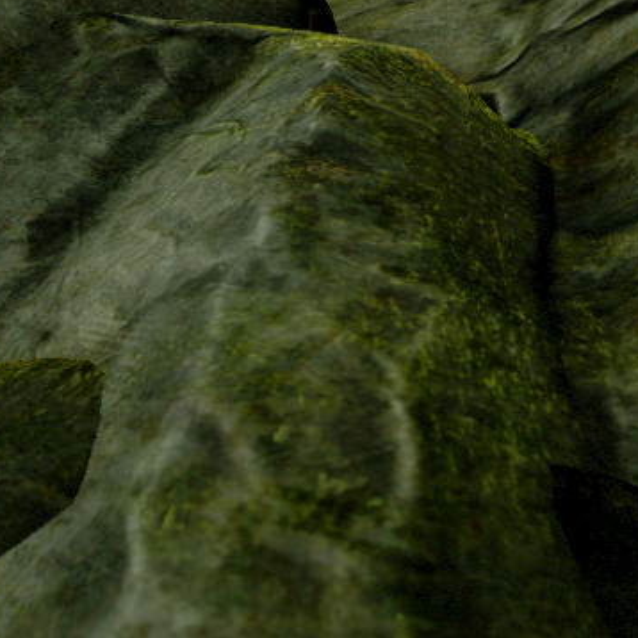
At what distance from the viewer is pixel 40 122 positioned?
140 centimetres

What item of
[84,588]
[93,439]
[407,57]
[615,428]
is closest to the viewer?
[84,588]

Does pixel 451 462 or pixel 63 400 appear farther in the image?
pixel 63 400

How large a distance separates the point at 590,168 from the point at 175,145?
0.90m

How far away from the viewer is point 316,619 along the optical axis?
14.7 inches

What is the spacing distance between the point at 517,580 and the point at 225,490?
0.24 metres

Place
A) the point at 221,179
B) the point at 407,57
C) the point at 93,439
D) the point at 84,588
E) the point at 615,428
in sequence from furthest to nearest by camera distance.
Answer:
the point at 407,57 → the point at 221,179 → the point at 93,439 → the point at 615,428 → the point at 84,588

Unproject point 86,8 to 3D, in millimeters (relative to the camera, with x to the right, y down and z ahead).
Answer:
(-630, -846, 1631)

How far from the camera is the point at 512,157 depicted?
1.19 m

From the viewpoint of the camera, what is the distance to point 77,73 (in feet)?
4.78

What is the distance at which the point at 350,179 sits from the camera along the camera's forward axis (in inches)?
33.2

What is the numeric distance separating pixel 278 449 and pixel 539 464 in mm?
244

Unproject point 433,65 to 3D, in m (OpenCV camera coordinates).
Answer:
(0.25, -0.55, 1.25)

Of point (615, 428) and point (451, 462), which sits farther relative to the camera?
point (615, 428)

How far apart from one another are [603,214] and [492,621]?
890 millimetres

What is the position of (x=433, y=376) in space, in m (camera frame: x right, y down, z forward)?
(0.11, 0.06, 0.54)

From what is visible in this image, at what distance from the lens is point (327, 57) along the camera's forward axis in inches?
43.0

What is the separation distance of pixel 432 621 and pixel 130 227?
3.02ft

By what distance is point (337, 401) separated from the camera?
53 centimetres

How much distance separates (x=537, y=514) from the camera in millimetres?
469

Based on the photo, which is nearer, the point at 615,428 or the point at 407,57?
the point at 615,428

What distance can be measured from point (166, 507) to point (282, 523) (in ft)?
0.36

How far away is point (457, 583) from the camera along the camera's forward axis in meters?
0.39
